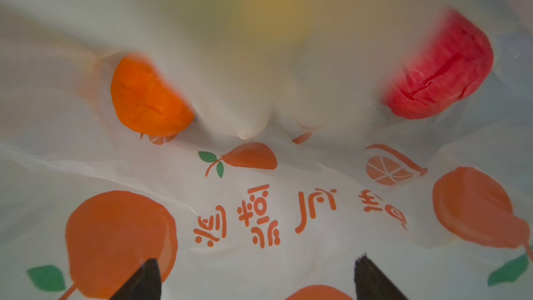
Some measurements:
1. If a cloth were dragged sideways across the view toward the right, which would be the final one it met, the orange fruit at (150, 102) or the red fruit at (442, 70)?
The red fruit
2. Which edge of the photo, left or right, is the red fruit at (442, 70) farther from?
Left
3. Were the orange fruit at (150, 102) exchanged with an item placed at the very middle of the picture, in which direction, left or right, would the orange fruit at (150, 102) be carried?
Right
